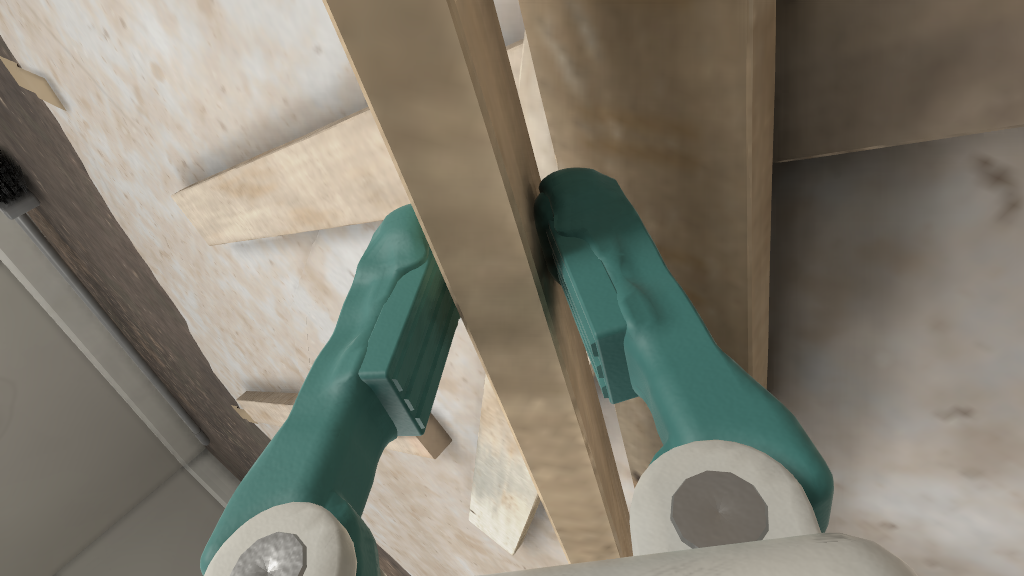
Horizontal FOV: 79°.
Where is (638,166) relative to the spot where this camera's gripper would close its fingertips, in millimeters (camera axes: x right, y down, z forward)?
(33, -20, 32)

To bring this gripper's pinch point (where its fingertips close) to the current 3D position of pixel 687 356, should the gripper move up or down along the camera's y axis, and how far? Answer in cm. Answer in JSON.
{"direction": "down", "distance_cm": 1.9}

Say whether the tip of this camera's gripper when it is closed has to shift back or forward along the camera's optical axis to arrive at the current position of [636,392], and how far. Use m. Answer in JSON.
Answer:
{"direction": "back", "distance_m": 0.030}

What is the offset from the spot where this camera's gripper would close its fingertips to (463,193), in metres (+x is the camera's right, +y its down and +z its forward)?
(-0.005, -0.003, -0.032)

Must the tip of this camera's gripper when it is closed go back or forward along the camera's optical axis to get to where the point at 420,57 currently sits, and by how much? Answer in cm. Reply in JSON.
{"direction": "back", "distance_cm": 4.6}

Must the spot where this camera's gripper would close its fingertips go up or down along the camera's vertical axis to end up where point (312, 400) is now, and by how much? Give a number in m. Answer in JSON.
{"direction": "down", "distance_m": 0.027}

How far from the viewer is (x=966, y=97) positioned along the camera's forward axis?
129mm

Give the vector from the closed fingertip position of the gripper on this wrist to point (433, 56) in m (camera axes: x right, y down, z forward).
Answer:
(-0.008, -0.018, -0.046)

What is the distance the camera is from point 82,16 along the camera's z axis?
45.8 centimetres

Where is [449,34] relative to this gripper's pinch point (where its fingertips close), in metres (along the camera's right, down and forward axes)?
(-0.006, -0.020, -0.047)

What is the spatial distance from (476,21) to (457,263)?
0.04m

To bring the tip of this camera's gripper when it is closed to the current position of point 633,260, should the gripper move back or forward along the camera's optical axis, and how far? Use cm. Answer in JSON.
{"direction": "back", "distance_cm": 2.6}

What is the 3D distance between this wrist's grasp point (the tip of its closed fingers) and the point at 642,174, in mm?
51

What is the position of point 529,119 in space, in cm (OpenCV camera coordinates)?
(0.5, -5.1, 18.9)

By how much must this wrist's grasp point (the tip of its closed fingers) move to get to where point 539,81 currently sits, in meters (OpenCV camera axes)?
(0.009, -0.041, 0.032)

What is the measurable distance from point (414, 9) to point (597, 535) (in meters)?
0.13

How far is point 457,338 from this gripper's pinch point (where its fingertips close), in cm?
27.4

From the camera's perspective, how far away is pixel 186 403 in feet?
6.03

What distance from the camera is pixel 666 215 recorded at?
0.16 meters

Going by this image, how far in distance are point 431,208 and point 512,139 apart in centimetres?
2.2
